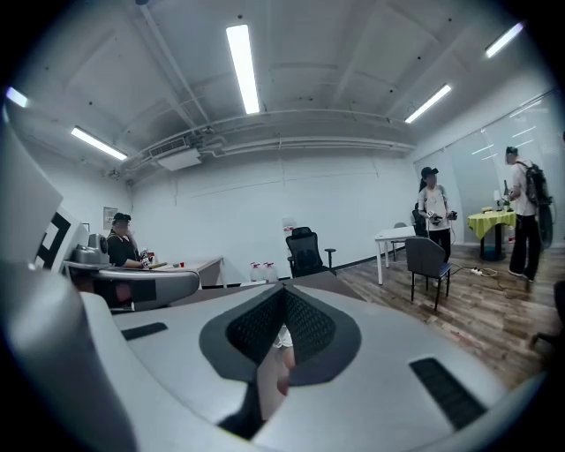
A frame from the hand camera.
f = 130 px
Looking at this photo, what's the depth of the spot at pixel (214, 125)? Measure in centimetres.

236.3 centimetres

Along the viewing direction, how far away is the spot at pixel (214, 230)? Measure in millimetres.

2870 millimetres

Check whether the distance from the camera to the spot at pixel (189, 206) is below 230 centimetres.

no

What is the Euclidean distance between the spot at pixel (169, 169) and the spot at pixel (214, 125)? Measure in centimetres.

158.9 centimetres

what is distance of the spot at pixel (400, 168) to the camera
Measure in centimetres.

312.8 centimetres

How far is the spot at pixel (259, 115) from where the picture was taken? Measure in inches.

94.2 inches

